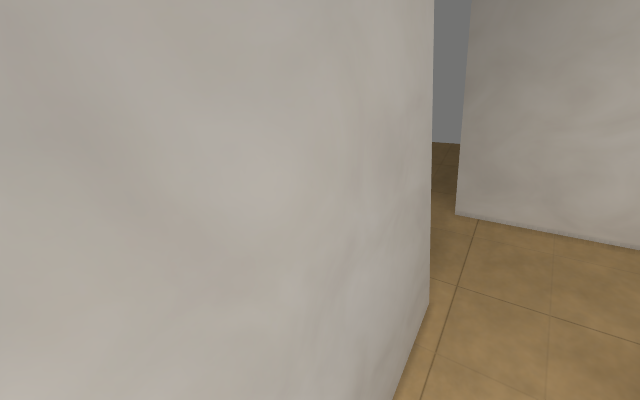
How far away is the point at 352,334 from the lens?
87.6 cm

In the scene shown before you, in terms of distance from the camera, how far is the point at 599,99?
5.078 ft

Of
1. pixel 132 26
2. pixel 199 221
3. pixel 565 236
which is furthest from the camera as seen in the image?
pixel 565 236

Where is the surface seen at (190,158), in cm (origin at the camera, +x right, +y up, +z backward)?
(-15.5, 5.0, -34.5)

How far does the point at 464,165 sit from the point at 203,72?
2207mm

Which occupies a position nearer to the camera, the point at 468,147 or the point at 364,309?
the point at 364,309

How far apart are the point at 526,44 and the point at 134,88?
1.985 metres

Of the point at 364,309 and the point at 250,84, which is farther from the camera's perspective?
the point at 364,309

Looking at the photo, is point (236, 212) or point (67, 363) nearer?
point (67, 363)

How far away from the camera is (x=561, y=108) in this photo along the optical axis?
165.8cm

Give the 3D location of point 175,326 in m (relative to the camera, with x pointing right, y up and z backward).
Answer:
(-0.185, -0.162, -0.370)

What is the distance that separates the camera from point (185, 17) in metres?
0.312

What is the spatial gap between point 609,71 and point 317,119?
181.4 centimetres

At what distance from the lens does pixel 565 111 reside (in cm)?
165.6

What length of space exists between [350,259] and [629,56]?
1772 millimetres

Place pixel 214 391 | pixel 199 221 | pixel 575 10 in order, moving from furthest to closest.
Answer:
pixel 575 10 → pixel 214 391 → pixel 199 221

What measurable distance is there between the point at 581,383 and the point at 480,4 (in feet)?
6.561

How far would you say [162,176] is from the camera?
32.2cm

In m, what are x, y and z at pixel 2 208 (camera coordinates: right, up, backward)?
(-0.248, -0.007, -0.225)

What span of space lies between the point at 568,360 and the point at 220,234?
75.80 inches

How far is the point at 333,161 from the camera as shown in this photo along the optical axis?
61.0 cm

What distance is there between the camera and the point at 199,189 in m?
0.363

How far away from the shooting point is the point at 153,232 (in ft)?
1.067
